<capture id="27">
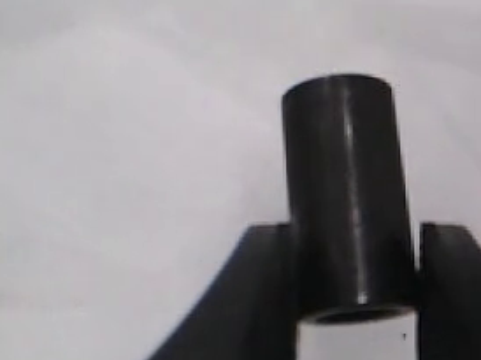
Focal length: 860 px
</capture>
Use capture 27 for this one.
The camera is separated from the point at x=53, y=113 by 43.6 cm.
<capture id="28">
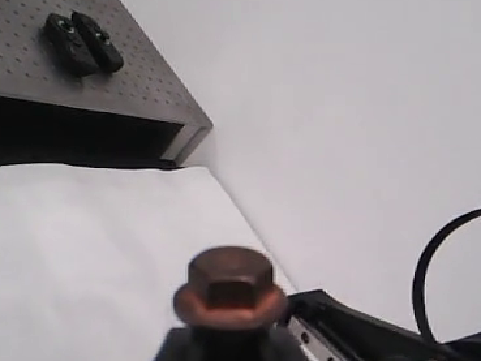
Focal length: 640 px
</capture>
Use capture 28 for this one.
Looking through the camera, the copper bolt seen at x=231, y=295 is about 10.3 cm away.
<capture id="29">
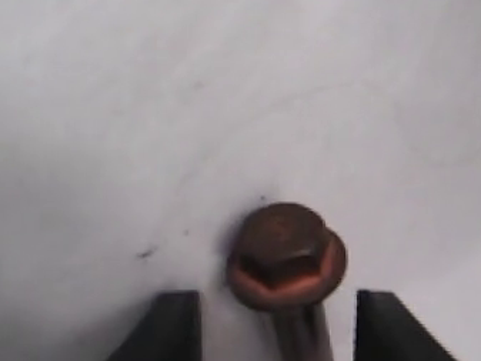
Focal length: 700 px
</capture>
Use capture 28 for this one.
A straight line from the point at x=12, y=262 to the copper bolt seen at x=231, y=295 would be 53.1 cm long.
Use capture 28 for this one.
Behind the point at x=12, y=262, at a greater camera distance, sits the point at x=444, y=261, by 19.6 cm.
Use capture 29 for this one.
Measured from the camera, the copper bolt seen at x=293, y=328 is 12.5 cm away.
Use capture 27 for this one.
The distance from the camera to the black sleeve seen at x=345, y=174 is 11.6 cm.
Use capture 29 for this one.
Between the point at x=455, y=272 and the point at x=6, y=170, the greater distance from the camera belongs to the point at x=455, y=272.
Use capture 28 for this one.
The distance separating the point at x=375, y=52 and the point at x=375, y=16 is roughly 4.5 cm.
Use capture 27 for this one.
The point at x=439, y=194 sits 51.0 cm from the camera.
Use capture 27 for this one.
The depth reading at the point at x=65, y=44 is 46.1 cm.
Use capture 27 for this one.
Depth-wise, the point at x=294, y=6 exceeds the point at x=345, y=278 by 43.7 cm.
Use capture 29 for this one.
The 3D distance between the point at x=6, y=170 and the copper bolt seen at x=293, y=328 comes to 5.7 cm.
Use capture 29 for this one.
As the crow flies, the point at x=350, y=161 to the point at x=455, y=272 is 5.0 cm.
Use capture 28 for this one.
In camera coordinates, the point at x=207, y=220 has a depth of 87.9 cm.
